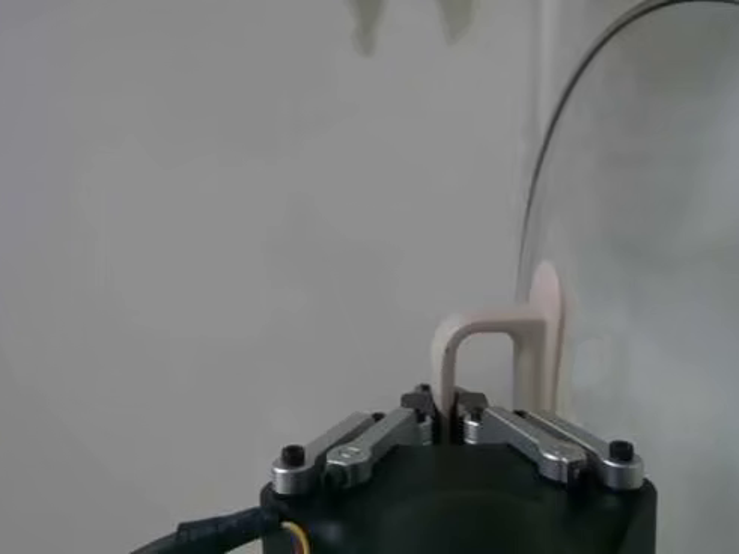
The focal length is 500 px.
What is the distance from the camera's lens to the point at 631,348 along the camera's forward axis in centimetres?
34.7

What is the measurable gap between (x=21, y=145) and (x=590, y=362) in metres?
0.683

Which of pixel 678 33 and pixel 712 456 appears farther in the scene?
pixel 678 33

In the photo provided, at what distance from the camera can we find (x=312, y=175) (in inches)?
23.88

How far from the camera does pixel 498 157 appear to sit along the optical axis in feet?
1.923

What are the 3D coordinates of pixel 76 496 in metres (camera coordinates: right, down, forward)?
(-0.408, 0.306, 0.722)

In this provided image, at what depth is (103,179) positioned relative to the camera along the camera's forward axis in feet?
2.057

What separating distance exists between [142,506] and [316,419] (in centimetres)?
28.5

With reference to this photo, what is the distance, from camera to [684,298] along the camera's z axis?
0.276 meters

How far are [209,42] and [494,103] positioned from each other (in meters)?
0.335

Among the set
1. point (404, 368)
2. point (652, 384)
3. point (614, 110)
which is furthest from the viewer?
point (404, 368)

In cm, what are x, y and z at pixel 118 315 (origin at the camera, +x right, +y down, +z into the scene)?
(-32.0, 4.9, 66.2)

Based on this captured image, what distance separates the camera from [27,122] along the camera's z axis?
0.620 metres

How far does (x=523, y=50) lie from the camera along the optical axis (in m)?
0.561

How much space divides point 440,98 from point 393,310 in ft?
0.866

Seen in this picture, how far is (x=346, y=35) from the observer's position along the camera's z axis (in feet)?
1.877

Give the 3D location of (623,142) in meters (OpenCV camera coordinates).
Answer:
(0.189, -0.100, 0.350)

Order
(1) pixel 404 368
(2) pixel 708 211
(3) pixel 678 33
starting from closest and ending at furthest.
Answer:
(2) pixel 708 211, (3) pixel 678 33, (1) pixel 404 368

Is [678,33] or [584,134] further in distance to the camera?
[584,134]

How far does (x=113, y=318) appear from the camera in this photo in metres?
0.663

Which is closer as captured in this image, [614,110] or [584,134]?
[614,110]

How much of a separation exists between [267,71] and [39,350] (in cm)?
46.3

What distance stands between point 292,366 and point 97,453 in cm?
30.3
